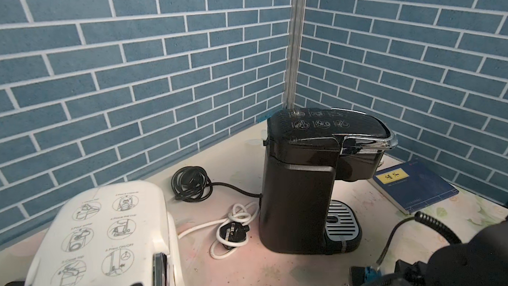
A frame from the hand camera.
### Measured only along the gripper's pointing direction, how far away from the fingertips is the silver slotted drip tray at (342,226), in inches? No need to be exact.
12 in.

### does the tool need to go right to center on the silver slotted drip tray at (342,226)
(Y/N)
Y.

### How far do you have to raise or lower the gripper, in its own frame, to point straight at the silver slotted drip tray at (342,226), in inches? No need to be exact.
Down by 11 in.

